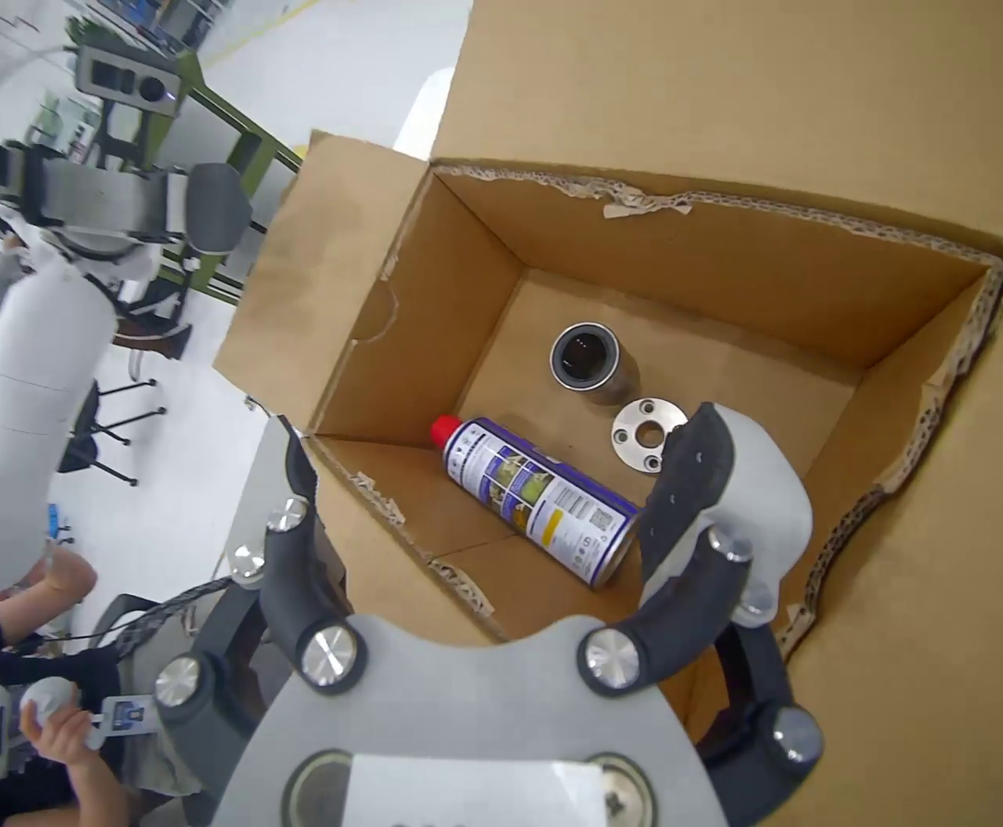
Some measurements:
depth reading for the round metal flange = 28.8 centimeters.
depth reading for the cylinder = 27.3 centimeters.
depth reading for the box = 20.4 centimeters.
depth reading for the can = 26.8 centimeters.
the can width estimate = 6.0 centimeters.
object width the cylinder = 4.7 centimeters.
